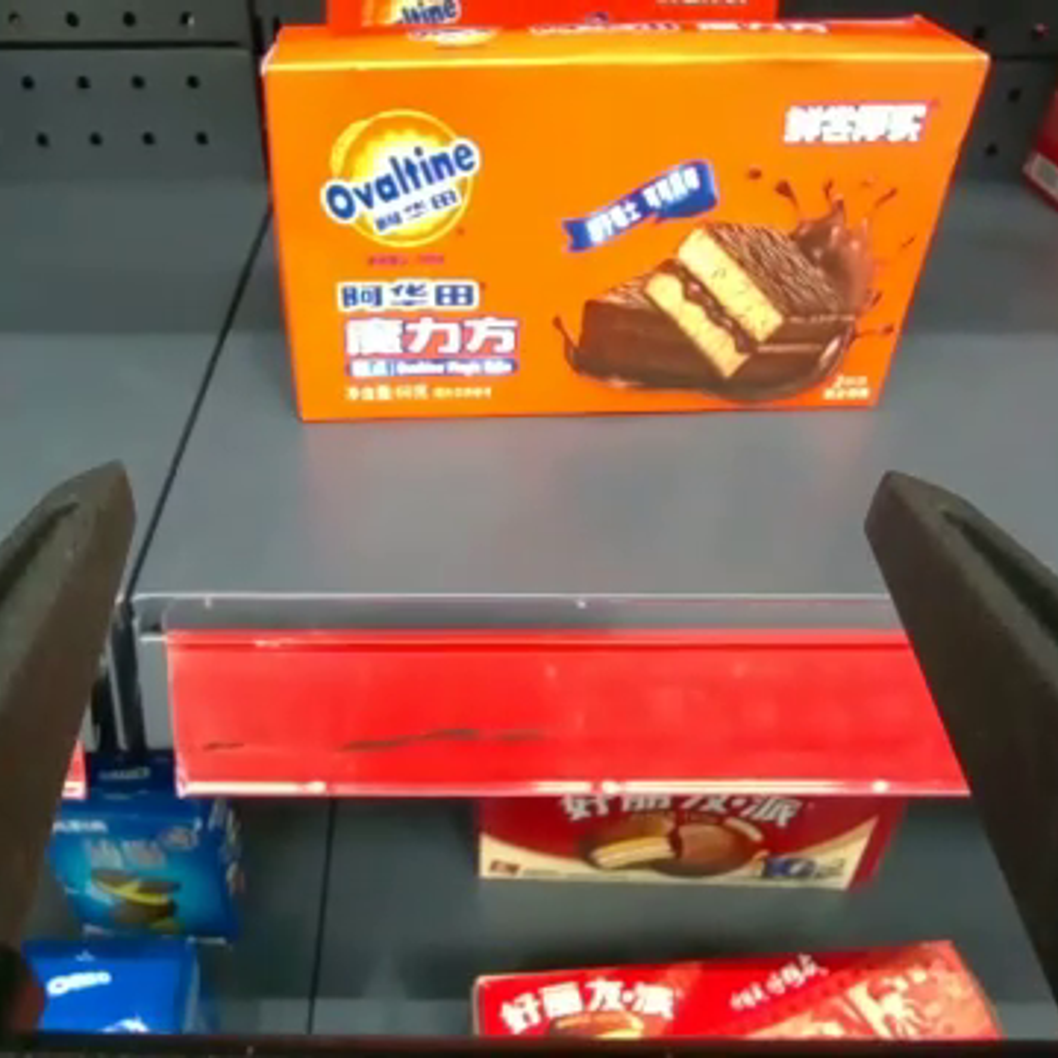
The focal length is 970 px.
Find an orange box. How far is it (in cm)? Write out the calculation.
Location: (603, 210)
Endpoints: (276, 224), (934, 214)
Size in the image = sqrt((934 - 276)^2 + (224 - 214)^2) = 658 px
Actual size ≈ 17.4 cm
Distance = focal length * actual size / size in the image = 970 * 17.4 / 658 = 25.7 cm
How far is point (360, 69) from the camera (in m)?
0.222
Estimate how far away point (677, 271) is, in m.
0.262
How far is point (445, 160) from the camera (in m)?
0.237
